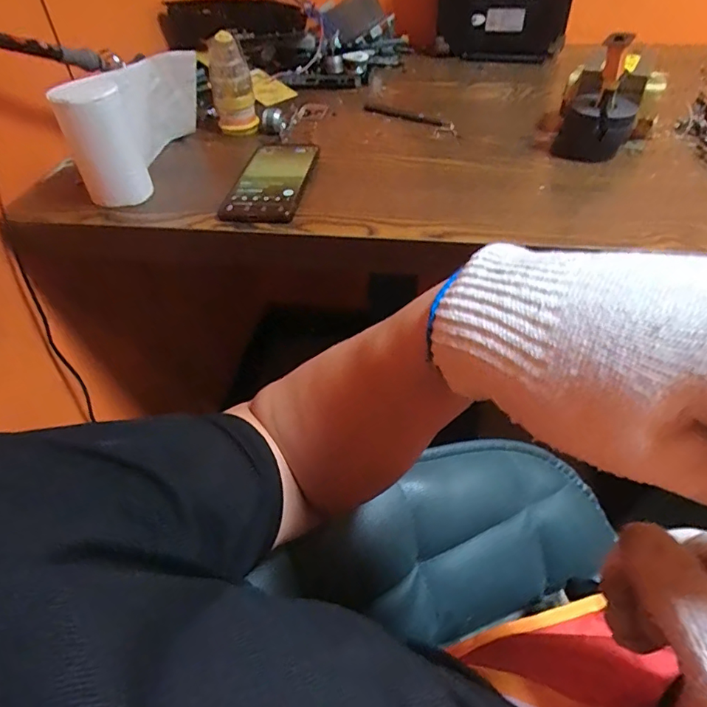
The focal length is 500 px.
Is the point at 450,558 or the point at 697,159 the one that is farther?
the point at 697,159

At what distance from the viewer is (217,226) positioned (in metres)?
0.490

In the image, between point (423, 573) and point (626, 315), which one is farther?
point (423, 573)

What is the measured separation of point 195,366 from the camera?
30.42 inches

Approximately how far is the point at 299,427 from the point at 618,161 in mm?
470

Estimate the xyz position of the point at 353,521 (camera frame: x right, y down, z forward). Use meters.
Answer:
(0.000, 0.137, 0.408)

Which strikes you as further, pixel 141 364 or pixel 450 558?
pixel 141 364

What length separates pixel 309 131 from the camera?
0.607 m

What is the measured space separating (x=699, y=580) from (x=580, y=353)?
10.7cm

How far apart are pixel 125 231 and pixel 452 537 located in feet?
1.484

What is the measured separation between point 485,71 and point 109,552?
769 millimetres

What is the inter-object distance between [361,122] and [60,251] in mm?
394

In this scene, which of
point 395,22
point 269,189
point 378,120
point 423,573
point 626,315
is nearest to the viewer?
point 626,315

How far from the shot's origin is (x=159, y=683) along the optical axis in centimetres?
17.3

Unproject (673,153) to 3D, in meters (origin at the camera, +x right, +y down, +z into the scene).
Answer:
(0.345, -0.216, 0.540)

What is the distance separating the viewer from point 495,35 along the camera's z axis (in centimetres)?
75.6

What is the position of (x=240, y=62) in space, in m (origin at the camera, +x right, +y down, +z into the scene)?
(-0.124, -0.321, 0.552)

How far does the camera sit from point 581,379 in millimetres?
162

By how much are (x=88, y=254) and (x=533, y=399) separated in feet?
1.857

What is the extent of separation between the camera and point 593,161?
0.540 meters

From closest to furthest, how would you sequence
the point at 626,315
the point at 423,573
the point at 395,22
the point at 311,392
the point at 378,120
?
the point at 626,315 < the point at 311,392 < the point at 423,573 < the point at 378,120 < the point at 395,22

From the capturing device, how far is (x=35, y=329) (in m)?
0.711

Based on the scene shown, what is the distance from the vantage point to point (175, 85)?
57.2 cm
